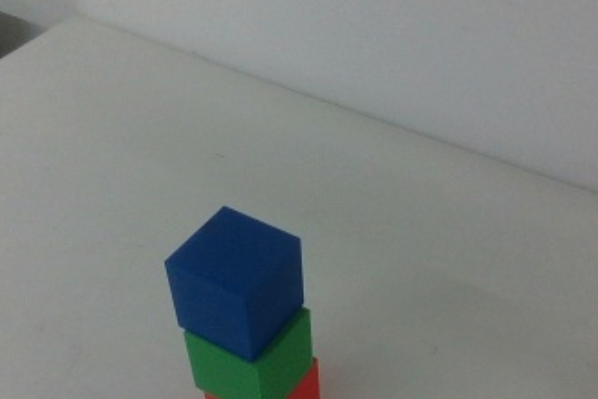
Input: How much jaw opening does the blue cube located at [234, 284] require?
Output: 7.2 centimetres
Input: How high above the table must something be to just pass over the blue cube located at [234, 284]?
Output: 15.4 centimetres
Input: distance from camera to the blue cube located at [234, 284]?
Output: 40.3 centimetres
